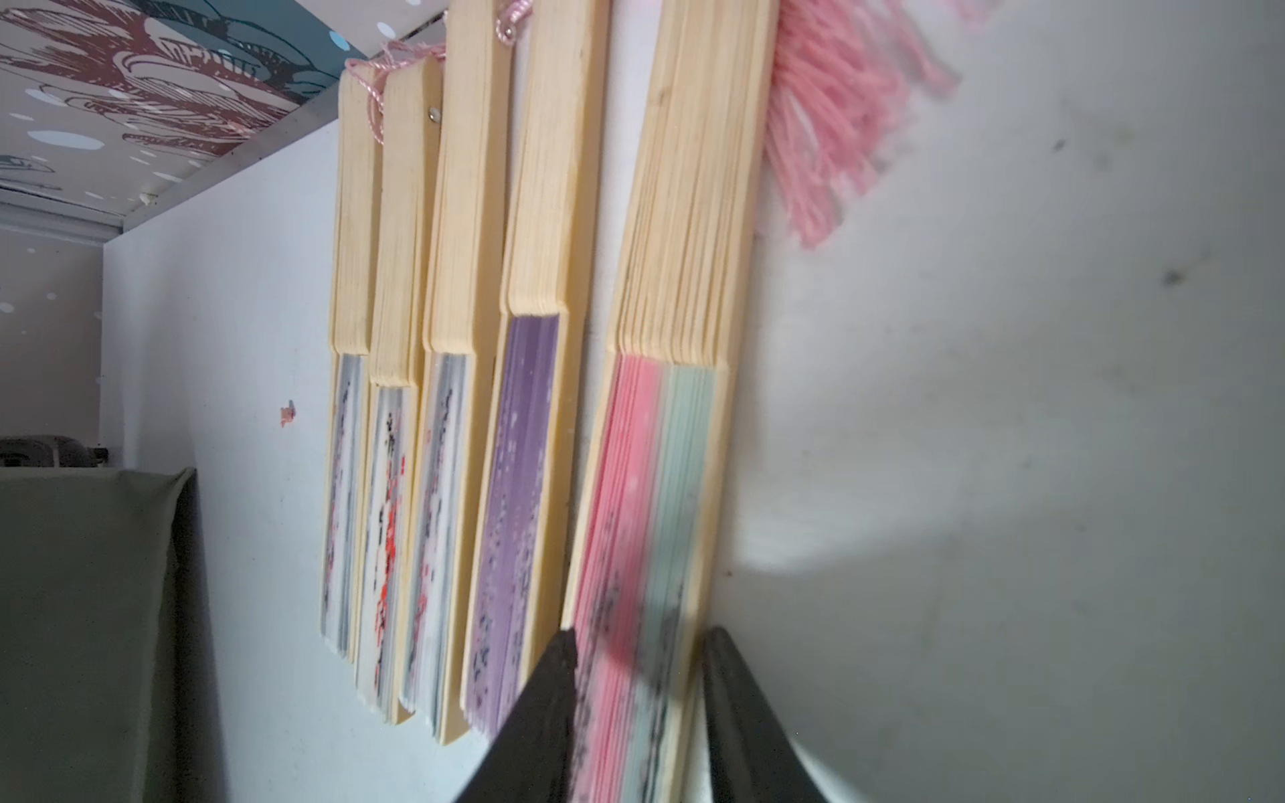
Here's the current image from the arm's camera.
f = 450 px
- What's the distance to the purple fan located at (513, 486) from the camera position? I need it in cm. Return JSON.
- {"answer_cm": 12.1}
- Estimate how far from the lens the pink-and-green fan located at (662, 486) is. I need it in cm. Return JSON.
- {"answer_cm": 9.7}
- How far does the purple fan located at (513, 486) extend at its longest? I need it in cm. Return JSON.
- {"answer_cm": 10.8}
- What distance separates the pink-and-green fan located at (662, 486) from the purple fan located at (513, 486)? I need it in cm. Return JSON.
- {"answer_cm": 4.6}
